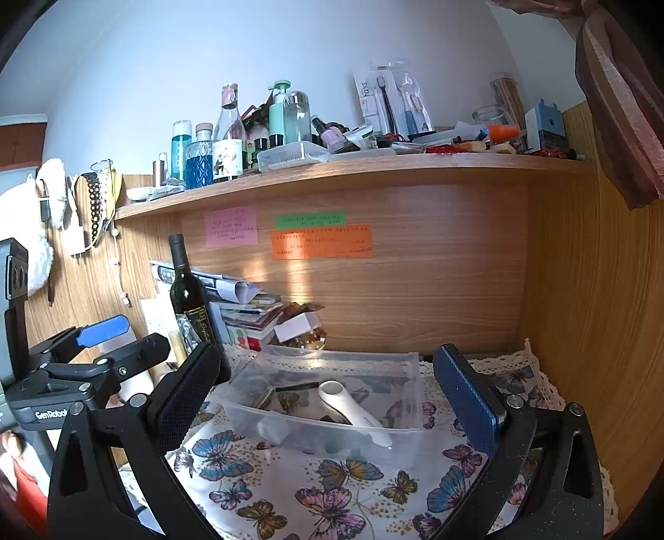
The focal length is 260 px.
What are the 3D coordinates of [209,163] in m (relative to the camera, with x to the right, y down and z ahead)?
(-0.171, -0.166, 0.326)

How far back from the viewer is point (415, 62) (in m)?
0.353

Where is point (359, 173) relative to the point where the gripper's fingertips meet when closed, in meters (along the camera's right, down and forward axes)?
(0.034, -0.140, 0.117)

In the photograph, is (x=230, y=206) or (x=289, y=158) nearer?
(x=289, y=158)

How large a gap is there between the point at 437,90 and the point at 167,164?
20.97 inches

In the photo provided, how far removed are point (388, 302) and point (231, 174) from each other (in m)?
0.359

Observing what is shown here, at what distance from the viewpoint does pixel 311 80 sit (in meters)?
0.421

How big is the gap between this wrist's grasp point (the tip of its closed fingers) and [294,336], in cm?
36.0

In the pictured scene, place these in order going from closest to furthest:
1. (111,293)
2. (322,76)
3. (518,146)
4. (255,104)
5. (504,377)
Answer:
(518,146) < (504,377) < (111,293) < (322,76) < (255,104)

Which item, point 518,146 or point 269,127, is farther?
point 269,127

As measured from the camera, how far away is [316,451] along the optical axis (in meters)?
0.274

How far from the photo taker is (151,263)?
1.498 ft

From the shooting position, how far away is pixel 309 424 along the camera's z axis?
25.1 cm

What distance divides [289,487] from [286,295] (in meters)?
0.384

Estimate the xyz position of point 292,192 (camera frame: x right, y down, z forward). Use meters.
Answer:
(-0.056, -0.140, 0.418)

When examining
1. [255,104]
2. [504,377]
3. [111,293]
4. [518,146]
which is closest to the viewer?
[518,146]

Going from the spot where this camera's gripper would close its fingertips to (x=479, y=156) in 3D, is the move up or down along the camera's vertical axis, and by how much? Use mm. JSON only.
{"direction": "up", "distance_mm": 153}

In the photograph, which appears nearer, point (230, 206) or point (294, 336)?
point (294, 336)

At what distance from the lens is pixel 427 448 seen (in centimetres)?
25.6

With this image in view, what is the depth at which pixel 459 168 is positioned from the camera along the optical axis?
220mm

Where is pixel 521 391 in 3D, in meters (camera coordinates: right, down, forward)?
(0.324, 0.192, 0.299)

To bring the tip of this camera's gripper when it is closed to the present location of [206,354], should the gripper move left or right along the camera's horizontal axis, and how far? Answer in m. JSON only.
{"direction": "left", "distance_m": 0.051}

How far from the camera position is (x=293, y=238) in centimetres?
50.6

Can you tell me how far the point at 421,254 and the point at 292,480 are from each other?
16.37 inches

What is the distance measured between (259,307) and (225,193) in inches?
9.64

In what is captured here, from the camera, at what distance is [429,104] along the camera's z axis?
373 millimetres

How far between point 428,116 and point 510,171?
0.206 metres
